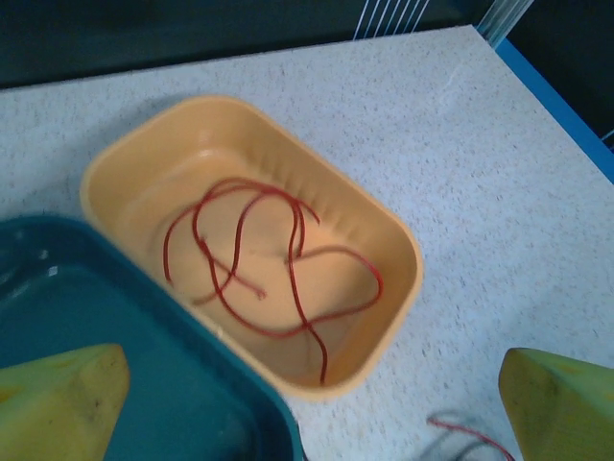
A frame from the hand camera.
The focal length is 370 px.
[request] Can you tell how far the spot at (473, 84) is from the camera, in centimeters? Leave out the unit.
[reply] 52.8
[request] Range to the orange tray seen at (403, 250), in centimeters? Leave out the unit.
[reply] 30.2
[request] The spot at (490, 84) and the spot at (57, 309): which of them is farther from the lens?
[reply] spot at (490, 84)
[request] How far back from the lens is the spot at (197, 133), in centimeters? Leave out the unit.
[reply] 33.1
